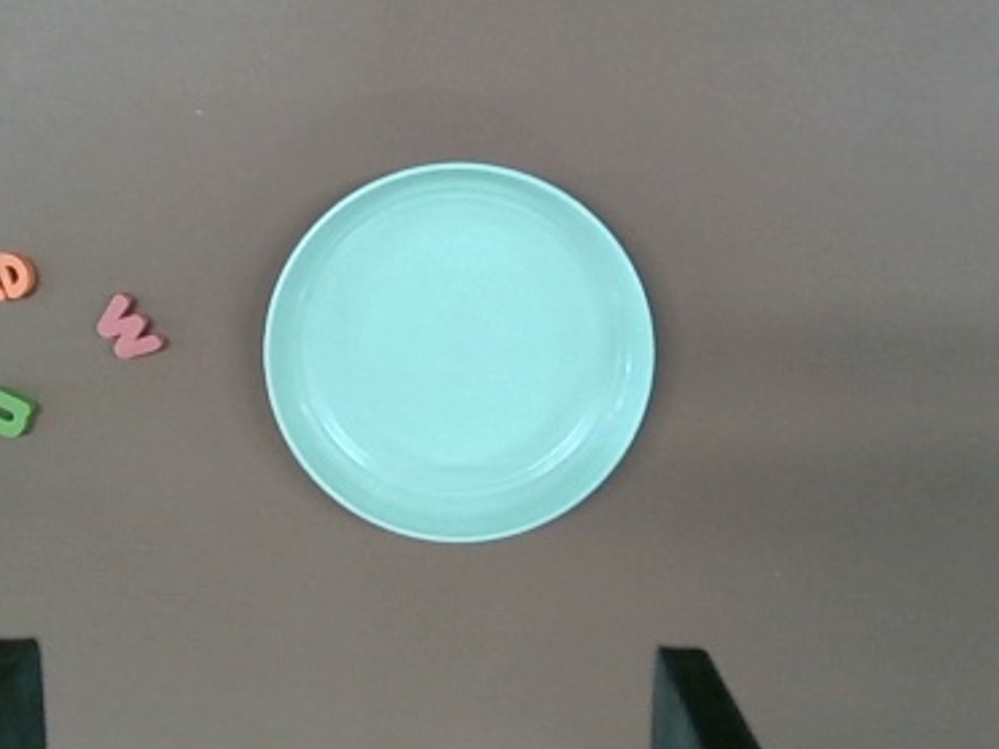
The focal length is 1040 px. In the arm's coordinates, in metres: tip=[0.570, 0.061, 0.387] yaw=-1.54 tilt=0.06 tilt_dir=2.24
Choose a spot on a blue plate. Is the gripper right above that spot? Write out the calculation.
Blue plate: at (457, 334)
Spot straight below the gripper: (431, 295)
Offset right in the picture ~ 0.013 m
Offset up in the picture ~ -0.020 m
Picture right, in the arm's axes = (cos(yaw), sin(yaw)) = (cos(-1.54), sin(-1.54)) = (0.031, -1.000)
Picture up, in the arm's axes = (-sin(yaw), cos(yaw)) = (1.000, 0.031)
Move = offset right * picture right + offset up * picture up = 0.013 * (0.031, -1.000) + (-0.020) * (1.000, 0.031) = (-0.020, -0.014) m
Goal = tip + move = (0.570, 0.061) + (-0.020, -0.014) = (0.550, 0.047) m
Distance to move = sqrt((-0.020)**2 + (-0.014)**2) = 0.024 m
Lined up (within 0.02 m)? 0.024 >= 0.02, so no
